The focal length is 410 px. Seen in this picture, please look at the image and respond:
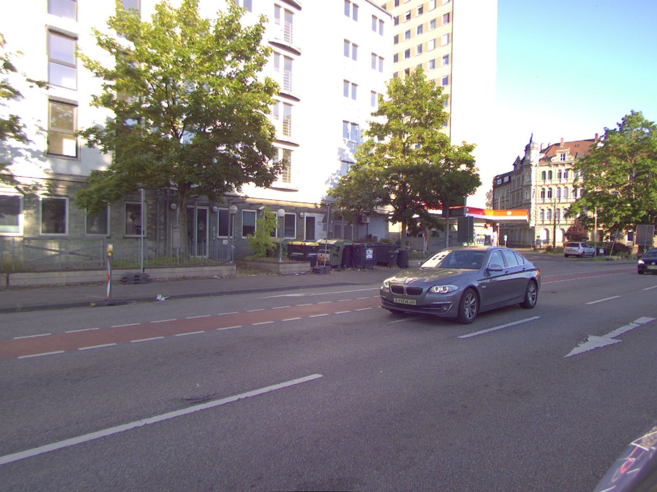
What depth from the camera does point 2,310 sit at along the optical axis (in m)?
8.91

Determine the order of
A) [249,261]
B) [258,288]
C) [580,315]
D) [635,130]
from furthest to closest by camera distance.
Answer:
1. [635,130]
2. [249,261]
3. [258,288]
4. [580,315]

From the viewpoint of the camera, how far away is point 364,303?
10148 mm

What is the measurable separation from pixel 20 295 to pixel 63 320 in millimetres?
3931

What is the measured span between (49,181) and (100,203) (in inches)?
136

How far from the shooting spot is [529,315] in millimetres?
8408

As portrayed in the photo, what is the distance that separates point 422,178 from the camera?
2163 centimetres

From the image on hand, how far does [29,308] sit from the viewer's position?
30.3ft

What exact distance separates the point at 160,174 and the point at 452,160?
1607 cm

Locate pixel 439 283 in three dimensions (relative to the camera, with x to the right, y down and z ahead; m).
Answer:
(2.07, 0.68, 7.68)

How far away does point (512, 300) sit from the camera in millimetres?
9042

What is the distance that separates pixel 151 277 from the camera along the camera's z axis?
1394cm

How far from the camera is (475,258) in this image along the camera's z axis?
10769 mm

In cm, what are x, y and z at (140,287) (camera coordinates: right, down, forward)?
(-577, 121, 1235)

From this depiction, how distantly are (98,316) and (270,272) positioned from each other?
9451mm

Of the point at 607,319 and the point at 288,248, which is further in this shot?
the point at 288,248

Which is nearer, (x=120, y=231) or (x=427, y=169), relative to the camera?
(x=120, y=231)

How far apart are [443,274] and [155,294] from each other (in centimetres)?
773

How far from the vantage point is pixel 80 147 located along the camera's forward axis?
56.3 ft

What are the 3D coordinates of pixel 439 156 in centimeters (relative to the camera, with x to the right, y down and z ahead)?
(617, -477, 2268)

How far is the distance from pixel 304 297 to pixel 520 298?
5429 millimetres

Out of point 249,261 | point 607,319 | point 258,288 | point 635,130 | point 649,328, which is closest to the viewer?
point 649,328
